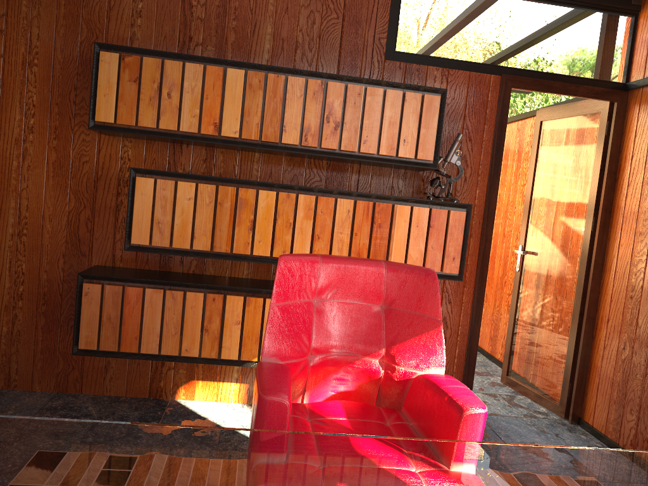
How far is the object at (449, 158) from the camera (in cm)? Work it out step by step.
Edge pixels: (459, 132), (450, 200)
Physical span ≈ 35.0 cm
Span in pixels = sqrt((459 - 450)^2 + (200 - 132)^2) = 69 px
Focal length ≈ 560 px
Distance from the camera = focal length * physical span / span in pixels = 560 * 35.0 / 69 = 284.1 cm
